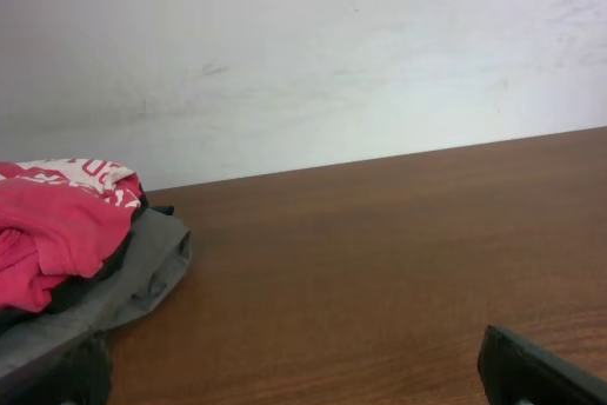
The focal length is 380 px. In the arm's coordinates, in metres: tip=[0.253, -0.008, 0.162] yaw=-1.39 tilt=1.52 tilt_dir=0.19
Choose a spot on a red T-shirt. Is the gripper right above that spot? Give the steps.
Red T-shirt: pixel (13, 230)
Spot straight below the gripper: below the picture
Error right in the picture ≈ -0.224 m
Error up in the picture ≈ 0.180 m
Picture right, in the arm's axes = (cos(yaw), sin(yaw)) = (cos(-1.39), sin(-1.39)) = (0.180, -0.984)
Picture up, in the arm's axes = (-sin(yaw), cos(yaw)) = (0.984, 0.180)
Move = error right * picture right + error up * picture up = -0.224 * (0.180, -0.984) + 0.180 * (0.984, 0.180) = (0.137, 0.253) m
New position = tip + move = (0.253, -0.008) + (0.137, 0.253) = (0.390, 0.245) m
Length of the move = sqrt(0.137^2 + 0.253^2) = 0.288 m
Lined up (within 0.02 m)? 0.288 >= 0.02, so no
